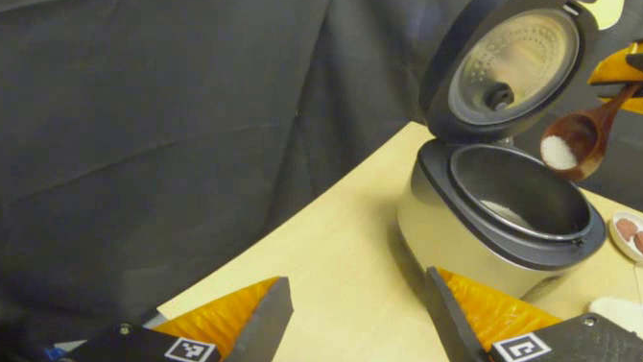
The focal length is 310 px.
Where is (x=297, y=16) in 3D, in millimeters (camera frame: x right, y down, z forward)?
(-79, -494, 713)

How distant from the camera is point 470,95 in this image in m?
0.348

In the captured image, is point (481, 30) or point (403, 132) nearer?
point (481, 30)

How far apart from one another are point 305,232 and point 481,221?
243 millimetres

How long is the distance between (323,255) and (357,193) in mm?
173

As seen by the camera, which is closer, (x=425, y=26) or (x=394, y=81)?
(x=425, y=26)

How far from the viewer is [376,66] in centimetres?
83.3

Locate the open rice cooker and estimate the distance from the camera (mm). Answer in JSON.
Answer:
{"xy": [499, 217], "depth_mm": 264}

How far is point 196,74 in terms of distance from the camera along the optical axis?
0.613 m

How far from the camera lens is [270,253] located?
0.388m

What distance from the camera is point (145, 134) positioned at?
0.595m

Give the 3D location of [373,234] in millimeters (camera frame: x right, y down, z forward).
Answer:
(76, 93, 451)

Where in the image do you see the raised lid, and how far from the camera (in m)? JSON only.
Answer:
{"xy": [510, 62], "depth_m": 0.310}

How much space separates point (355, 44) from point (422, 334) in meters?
0.843

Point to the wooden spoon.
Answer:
(585, 134)

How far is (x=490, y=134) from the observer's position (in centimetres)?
40.2

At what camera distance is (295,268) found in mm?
376

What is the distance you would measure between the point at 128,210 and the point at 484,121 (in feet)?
2.523

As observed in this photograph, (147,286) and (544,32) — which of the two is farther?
(147,286)

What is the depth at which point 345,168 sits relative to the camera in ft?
3.551

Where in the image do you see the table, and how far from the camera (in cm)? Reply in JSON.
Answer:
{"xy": [336, 317], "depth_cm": 32.2}
